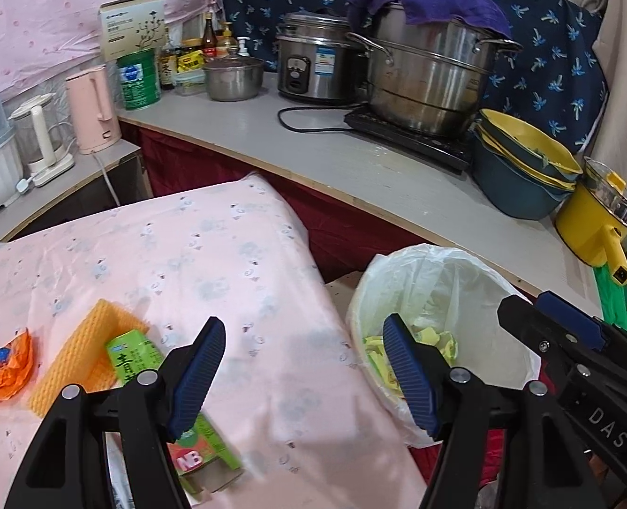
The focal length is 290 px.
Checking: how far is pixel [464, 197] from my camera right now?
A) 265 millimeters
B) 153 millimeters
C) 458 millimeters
C
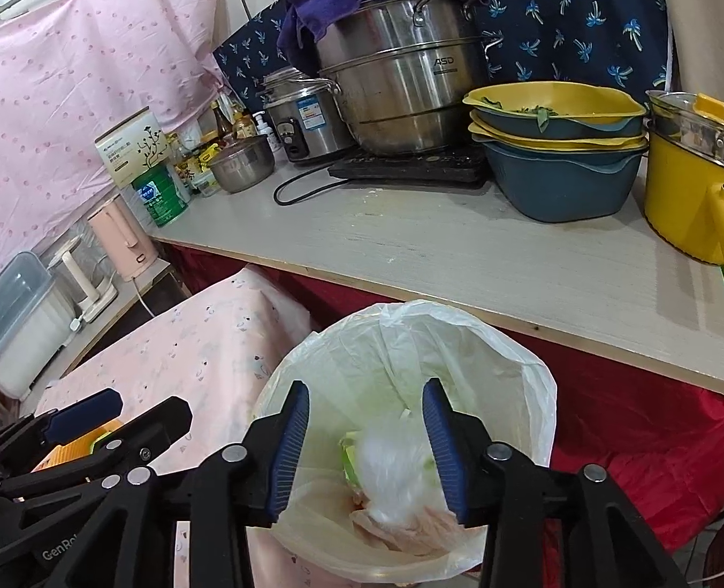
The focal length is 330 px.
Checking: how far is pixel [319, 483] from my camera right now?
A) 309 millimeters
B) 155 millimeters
A
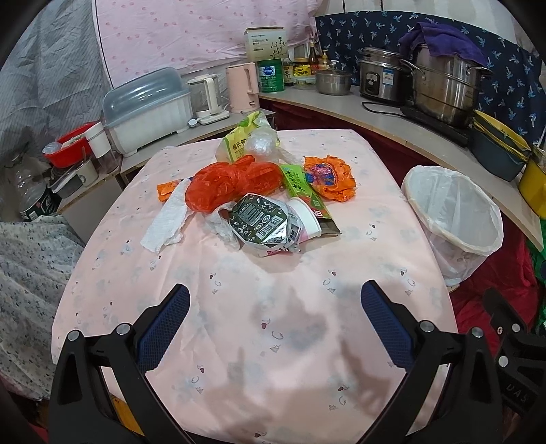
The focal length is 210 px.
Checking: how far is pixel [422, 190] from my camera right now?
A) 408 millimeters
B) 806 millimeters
A
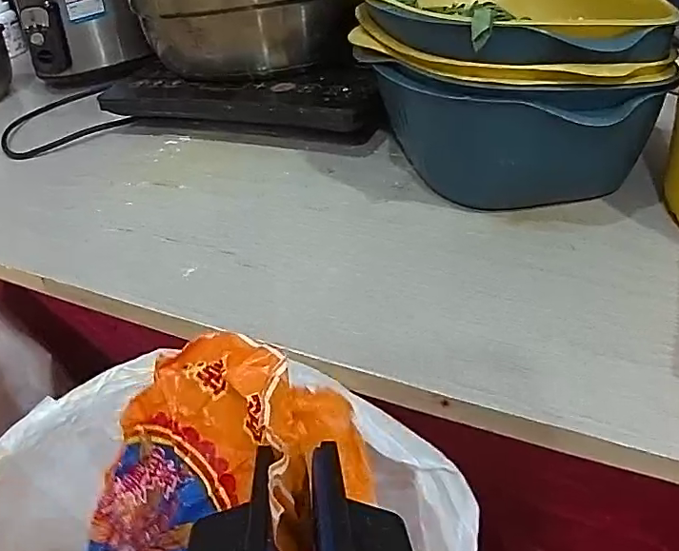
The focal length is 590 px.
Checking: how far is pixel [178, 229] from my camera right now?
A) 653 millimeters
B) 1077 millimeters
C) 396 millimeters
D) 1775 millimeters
C
